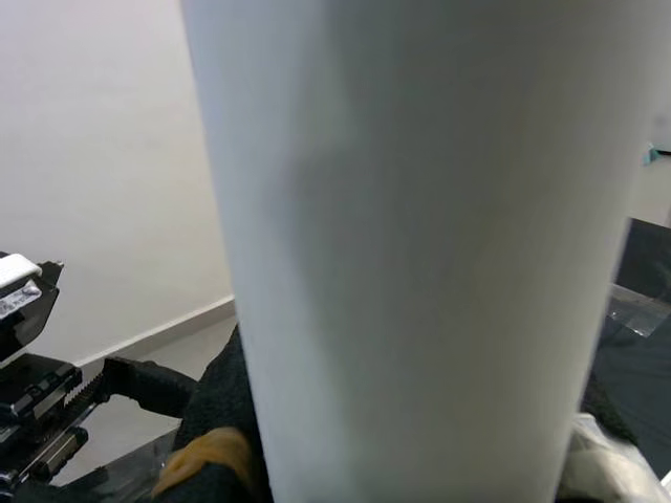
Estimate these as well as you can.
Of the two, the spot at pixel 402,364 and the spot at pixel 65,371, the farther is the spot at pixel 65,371.
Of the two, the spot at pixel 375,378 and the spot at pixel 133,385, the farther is the spot at pixel 133,385.
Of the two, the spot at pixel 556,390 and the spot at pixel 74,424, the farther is the spot at pixel 74,424.
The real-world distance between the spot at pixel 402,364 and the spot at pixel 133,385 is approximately 21.2 centimeters.
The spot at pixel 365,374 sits 6.2 centimeters from the camera.
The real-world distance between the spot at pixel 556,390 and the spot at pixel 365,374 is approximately 2.8 centimeters.
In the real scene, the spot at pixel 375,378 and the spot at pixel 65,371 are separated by 18.8 centimeters, point to point.
